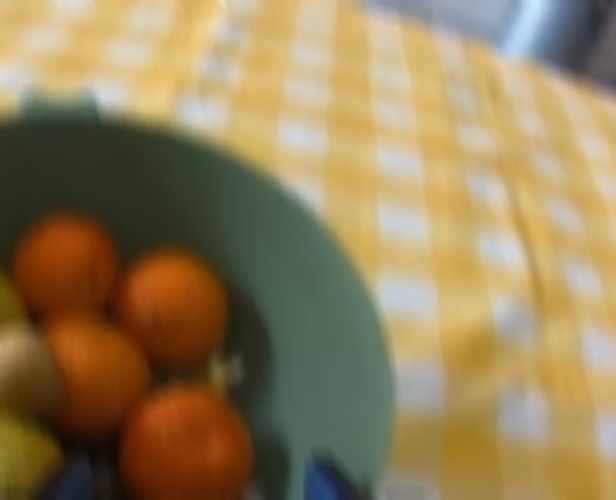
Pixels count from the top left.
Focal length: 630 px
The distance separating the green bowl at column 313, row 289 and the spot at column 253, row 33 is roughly 0.313 m.
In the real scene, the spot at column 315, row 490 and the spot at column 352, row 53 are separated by 0.424 m, point to point.
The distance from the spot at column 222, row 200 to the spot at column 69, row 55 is 0.235 m.
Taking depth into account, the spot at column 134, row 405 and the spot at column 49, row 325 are 0.043 m apart.
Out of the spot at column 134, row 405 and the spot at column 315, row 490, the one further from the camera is the spot at column 134, row 405.
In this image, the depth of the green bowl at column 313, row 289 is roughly 0.222 m.
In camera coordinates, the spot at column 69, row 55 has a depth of 0.400 m.
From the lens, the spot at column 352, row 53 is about 0.493 m away.
